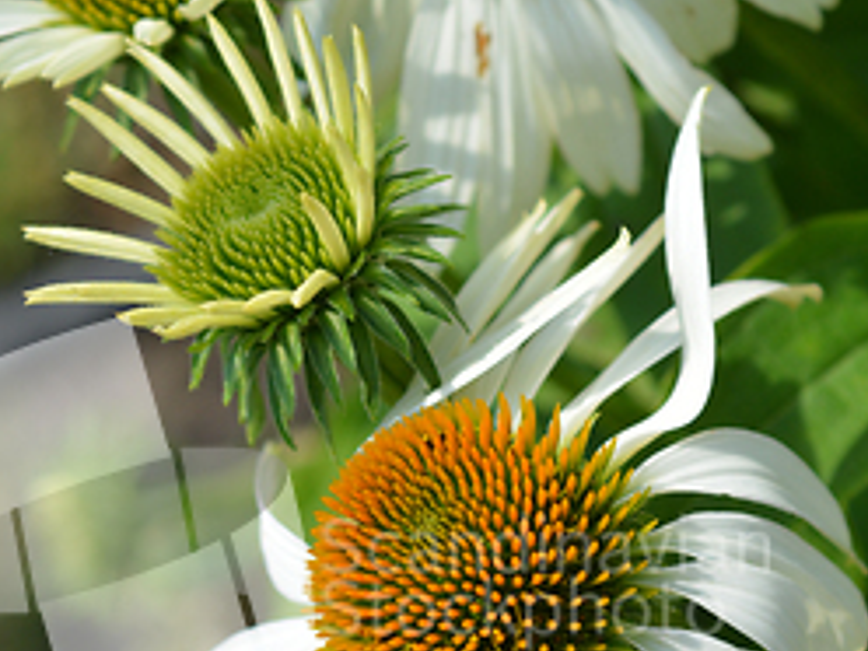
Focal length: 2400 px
Measure the straight-line distance from the coneflower disc florets at 474,568 to the white petal at 684,292. Answer in a sentence.
Answer: A string stretched from the coneflower disc florets at 474,568 to the white petal at 684,292 would measure 3.6 cm.
What's the camera's distance to the white petal at 684,292? Answer in a sentence.
Answer: The distance between the lens and the white petal at 684,292 is 23.9 cm.
